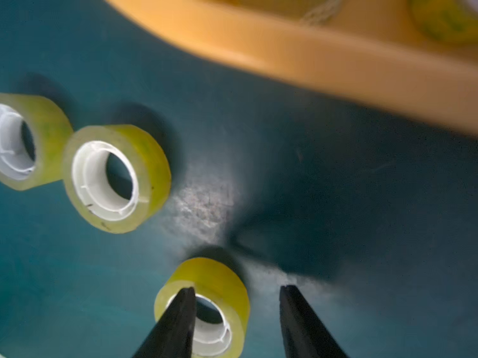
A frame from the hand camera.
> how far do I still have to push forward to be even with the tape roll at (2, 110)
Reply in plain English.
The forward distance from the fingertips along the gripper's axis to the tape roll at (2, 110) is 1.9 inches.
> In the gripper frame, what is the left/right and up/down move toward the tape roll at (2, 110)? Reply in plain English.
The sideways and vertical offset from the gripper's axis to the tape roll at (2, 110) is 4.6 inches left and 2.8 inches up.
